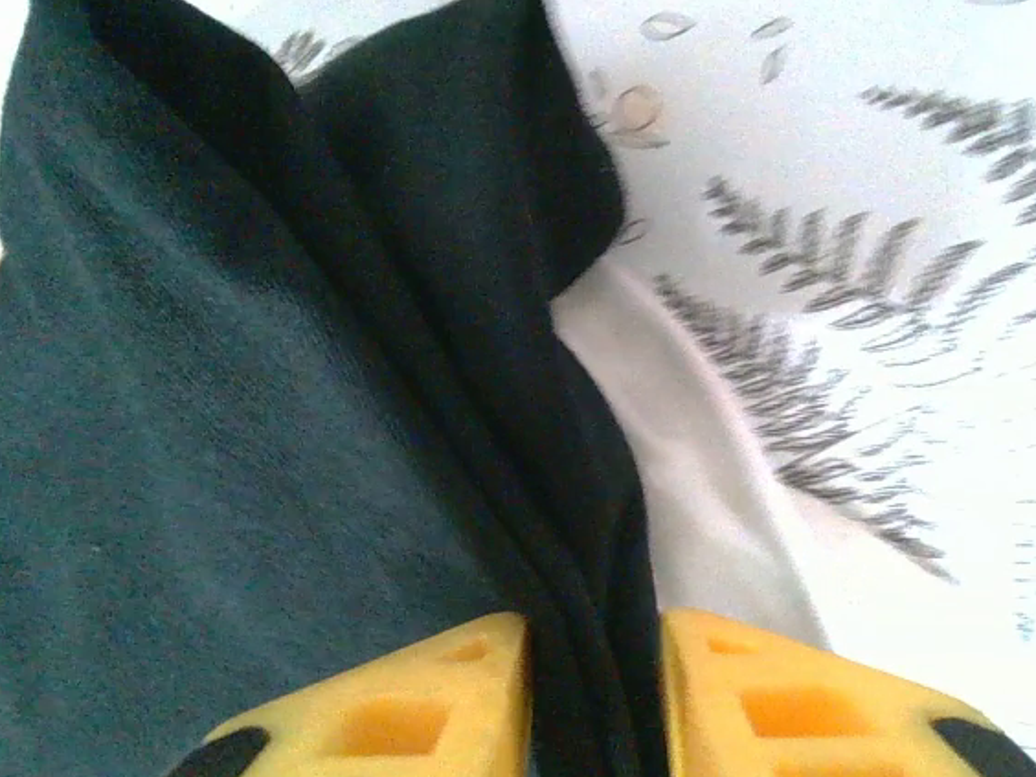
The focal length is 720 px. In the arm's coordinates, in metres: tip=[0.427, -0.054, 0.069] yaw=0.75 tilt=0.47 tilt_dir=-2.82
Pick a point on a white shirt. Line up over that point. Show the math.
White shirt: pixel (702, 482)
Going straight down, the gripper lands at: (596, 643)
Gap right in the picture ≈ -0.001 m
Gap up in the picture ≈ 0.001 m
Picture right, in the arm's axes = (cos(yaw), sin(yaw)) = (cos(0.75), sin(0.75)) = (0.732, 0.682)
Picture up, in the arm's axes = (-sin(yaw), cos(yaw)) = (-0.682, 0.732)
Move = gap right * picture right + gap up * picture up = -0.001 * (0.732, 0.682) + 0.001 * (-0.682, 0.732) = (-0.001, 0.000) m
Goal = tip + move = (0.427, -0.054) + (-0.001, 0.000) = (0.426, -0.054) m
Distance to move = sqrt((-0.001)^2 + 0.000^2) = 0.001 m
Lined up to begin with (within 0.02 m)? 0.001 < 0.02, so yes
